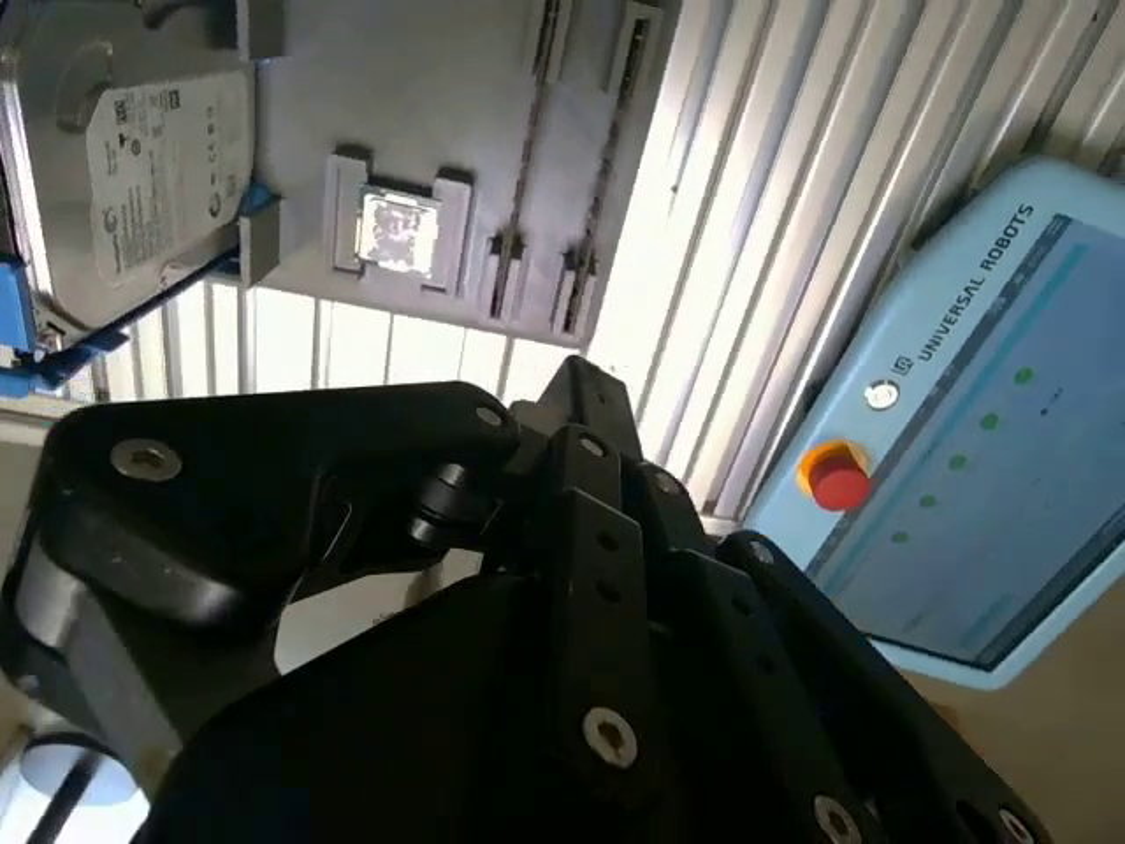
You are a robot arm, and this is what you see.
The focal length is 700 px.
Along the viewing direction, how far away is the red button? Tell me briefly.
About 35.2cm.
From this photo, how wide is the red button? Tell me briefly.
2.8cm, roughly.
